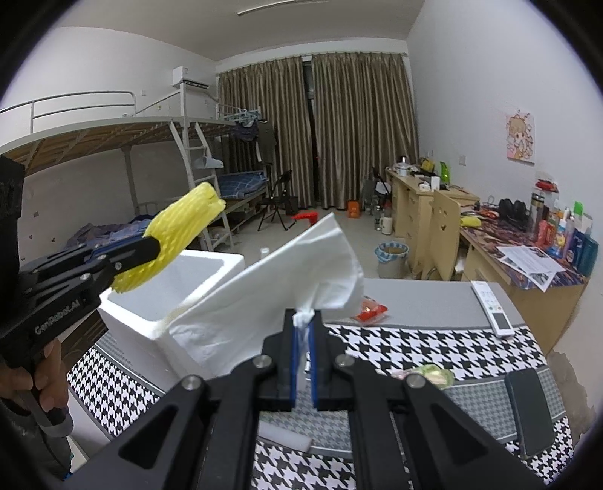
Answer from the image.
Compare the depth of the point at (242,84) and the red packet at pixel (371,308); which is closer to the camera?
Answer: red packet at pixel (371,308)
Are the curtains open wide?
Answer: No, they're mostly closed.
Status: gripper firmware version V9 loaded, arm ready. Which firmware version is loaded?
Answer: The gripper firmware version is V9.
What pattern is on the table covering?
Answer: Black and white houndstooth
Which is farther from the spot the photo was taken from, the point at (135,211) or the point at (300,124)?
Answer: point at (300,124)
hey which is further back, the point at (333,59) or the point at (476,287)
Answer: point at (333,59)
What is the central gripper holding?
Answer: It is holding a thin white sheet that looks like a tissue.
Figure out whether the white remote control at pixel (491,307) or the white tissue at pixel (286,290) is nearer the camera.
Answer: white tissue
